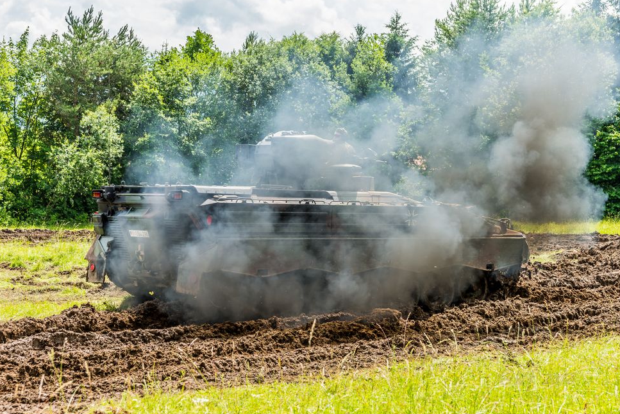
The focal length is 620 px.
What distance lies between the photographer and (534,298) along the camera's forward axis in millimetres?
9663

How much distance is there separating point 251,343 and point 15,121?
90.6ft

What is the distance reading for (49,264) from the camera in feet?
44.4

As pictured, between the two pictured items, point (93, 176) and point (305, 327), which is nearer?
point (305, 327)

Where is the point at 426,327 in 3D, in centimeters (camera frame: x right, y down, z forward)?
(144, 148, 771)

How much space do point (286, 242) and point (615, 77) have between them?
70.5 feet

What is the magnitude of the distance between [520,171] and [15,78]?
2366 cm

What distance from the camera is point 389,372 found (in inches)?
203

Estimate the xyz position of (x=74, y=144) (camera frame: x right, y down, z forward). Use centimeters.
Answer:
(-1034, -275, 2723)

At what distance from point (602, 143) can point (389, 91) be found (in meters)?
9.35

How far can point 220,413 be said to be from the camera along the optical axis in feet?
14.0

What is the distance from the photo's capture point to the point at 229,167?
26.6 meters

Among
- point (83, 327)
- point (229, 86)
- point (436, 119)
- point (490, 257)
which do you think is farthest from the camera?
point (229, 86)

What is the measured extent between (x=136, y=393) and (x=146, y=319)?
2728mm

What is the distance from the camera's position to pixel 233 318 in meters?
8.01

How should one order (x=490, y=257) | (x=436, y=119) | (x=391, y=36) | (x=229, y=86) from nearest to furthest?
(x=490, y=257) → (x=436, y=119) → (x=229, y=86) → (x=391, y=36)

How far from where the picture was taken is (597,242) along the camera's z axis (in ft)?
55.7

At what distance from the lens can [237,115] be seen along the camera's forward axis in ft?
92.5

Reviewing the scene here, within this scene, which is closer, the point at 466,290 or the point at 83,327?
the point at 83,327

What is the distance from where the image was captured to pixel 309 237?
8063 millimetres

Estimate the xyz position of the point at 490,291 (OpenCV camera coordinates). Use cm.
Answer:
(290, 135, 1002)

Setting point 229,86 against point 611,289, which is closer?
point 611,289

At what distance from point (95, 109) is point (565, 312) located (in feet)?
86.5
